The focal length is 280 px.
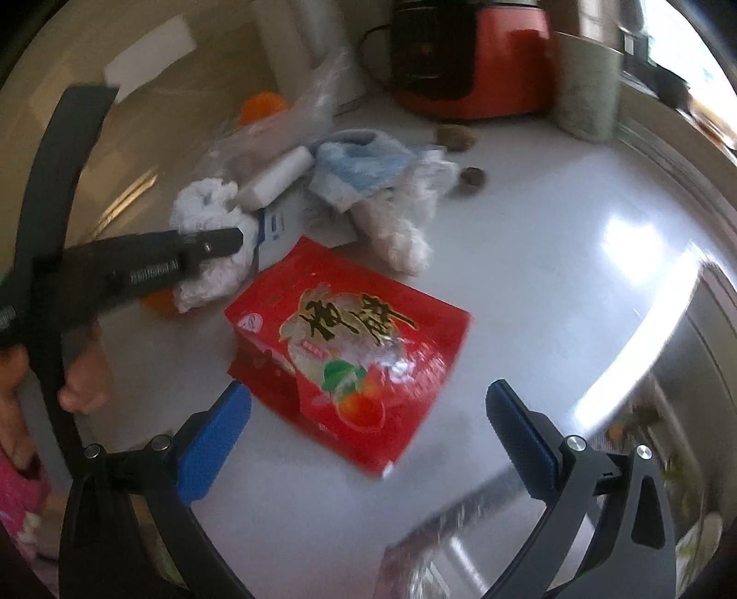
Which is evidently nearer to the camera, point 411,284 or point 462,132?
point 411,284

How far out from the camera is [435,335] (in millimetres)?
136

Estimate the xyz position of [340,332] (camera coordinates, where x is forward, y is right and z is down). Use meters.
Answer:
(0.138, -0.013, 0.015)

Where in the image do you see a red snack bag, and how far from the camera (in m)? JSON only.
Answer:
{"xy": [350, 350], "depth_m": 0.133}

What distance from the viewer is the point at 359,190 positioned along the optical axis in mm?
154

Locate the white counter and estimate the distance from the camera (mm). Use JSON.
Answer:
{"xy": [530, 258], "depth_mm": 159}

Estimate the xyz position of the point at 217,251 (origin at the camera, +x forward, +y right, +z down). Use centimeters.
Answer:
(14.6, -8.7, -3.0)

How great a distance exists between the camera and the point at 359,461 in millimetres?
119

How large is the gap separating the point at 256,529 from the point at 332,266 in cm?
15.6

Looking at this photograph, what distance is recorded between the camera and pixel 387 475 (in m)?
0.113

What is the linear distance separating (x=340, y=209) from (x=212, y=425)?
0.405 feet

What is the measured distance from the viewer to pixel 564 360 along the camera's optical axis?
0.121 meters

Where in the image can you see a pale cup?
(590, 88)

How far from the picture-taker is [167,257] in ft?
0.309

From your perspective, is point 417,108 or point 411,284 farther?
point 417,108

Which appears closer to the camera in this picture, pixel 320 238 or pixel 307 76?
pixel 320 238

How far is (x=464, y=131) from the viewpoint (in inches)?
8.82

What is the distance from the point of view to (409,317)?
14.2 cm

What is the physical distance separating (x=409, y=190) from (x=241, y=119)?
22.8cm

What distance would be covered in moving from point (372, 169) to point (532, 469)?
173mm
